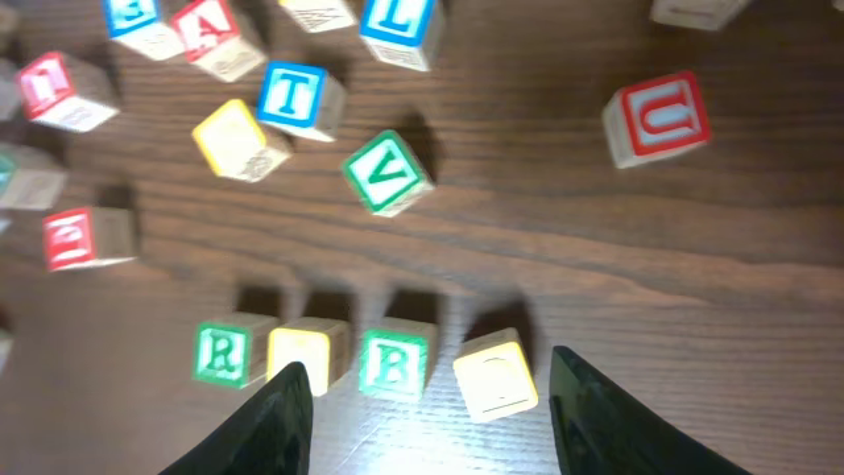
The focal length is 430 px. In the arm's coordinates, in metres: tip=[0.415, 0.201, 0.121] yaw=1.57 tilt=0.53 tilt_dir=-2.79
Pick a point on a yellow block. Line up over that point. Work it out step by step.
Yellow block: pixel (491, 364)
Spot straight below the gripper: (468, 319)
Error right in the picture: about 0.013 m
Error up in the picture: about -0.015 m
Picture right, in the arm's axes = (cos(yaw), sin(yaw)) = (cos(1.57), sin(1.57)) = (0.001, 1.000)
Picture up, in the arm's axes = (-sin(yaw), cos(yaw)) = (-1.000, 0.001)
Move = error right * picture right + error up * picture up = 0.013 * (0.001, 1.000) + (-0.015) * (-1.000, 0.001) = (0.015, 0.013) m
Goal = tip + move = (0.415, 0.201) + (0.015, 0.013) = (0.430, 0.214) m
Distance to move = sqrt(0.015^2 + 0.013^2) = 0.01985 m
Lined up before moving (within 0.02 m)? 0.01985 < 0.02, so yes
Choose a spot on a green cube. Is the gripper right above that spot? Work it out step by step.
Green cube: pixel (388, 178)
Spot straight below the gripper: (468, 319)
Error right in the picture: about -0.034 m
Error up in the picture: about 0.068 m
Picture right, in the arm's axes = (cos(yaw), sin(yaw)) = (cos(1.57), sin(1.57)) = (0.001, 1.000)
Picture up, in the arm's axes = (-sin(yaw), cos(yaw)) = (-1.000, 0.001)
Move = error right * picture right + error up * picture up = -0.034 * (0.001, 1.000) + 0.068 * (-1.000, 0.001) = (-0.068, -0.034) m
Goal = tip + move = (0.415, 0.201) + (-0.068, -0.034) = (0.347, 0.167) m
Distance to move = sqrt((-0.068)^2 + (-0.034)^2) = 0.076 m
Lined up (within 0.02 m)? 0.076 >= 0.02, so no
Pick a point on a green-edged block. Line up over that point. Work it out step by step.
Green-edged block: pixel (224, 341)
Spot straight below the gripper: (468, 319)
Error right in the picture: about -0.120 m
Error up in the picture: about -0.011 m
Picture right, in the arm's axes = (cos(yaw), sin(yaw)) = (cos(1.57), sin(1.57)) = (0.001, 1.000)
Picture up, in the arm's axes = (-sin(yaw), cos(yaw)) = (-1.000, 0.001)
Move = error right * picture right + error up * picture up = -0.120 * (0.001, 1.000) + (-0.011) * (-1.000, 0.001) = (0.011, -0.120) m
Goal = tip + move = (0.415, 0.201) + (0.011, -0.120) = (0.426, 0.081) m
Distance to move = sqrt(0.011^2 + (-0.120)^2) = 0.121 m
Lined up before moving (within 0.02 m)? 0.121 >= 0.02, so no
